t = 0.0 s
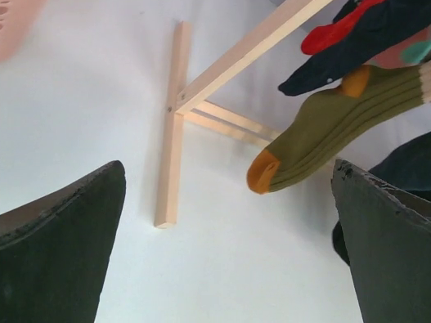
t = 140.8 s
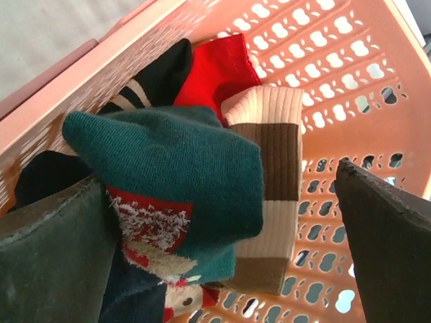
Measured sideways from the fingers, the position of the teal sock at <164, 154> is 0.020 metres left.
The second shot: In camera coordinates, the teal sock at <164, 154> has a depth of 0.115 metres.
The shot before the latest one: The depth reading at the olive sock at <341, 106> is 0.340 metres.
